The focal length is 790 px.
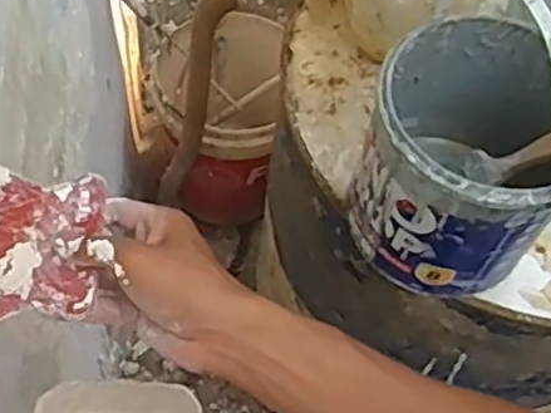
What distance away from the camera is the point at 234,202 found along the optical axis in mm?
1798

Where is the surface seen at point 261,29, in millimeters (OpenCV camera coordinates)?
(-31, -375, 1648)

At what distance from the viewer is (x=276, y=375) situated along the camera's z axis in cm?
44.1

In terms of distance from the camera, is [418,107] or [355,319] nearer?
[418,107]

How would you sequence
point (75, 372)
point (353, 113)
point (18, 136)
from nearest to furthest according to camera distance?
point (18, 136) → point (353, 113) → point (75, 372)

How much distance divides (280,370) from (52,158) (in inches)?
23.22

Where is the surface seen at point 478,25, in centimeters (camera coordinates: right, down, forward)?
(17.7, -15.9, 69.4)

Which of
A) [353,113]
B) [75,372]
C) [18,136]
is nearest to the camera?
[18,136]

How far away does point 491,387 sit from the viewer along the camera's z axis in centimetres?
98.1

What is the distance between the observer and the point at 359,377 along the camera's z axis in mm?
436

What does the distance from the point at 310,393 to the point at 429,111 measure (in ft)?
1.419

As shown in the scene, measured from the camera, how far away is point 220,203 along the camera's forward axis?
1.809 m

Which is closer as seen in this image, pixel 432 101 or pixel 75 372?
pixel 432 101

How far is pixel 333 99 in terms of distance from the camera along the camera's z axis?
34.69 inches

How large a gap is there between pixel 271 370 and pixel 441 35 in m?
0.379

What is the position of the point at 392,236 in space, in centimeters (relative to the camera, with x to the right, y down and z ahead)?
(10.2, 2.5, 71.0)

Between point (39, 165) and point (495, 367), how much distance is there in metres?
0.572

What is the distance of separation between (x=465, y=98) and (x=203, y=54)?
0.545 meters

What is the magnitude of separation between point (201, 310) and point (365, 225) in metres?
0.335

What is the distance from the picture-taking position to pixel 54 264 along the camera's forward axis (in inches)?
18.65

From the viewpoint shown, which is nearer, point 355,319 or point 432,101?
point 432,101

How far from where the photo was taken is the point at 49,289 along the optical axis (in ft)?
1.536

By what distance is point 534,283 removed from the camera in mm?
794
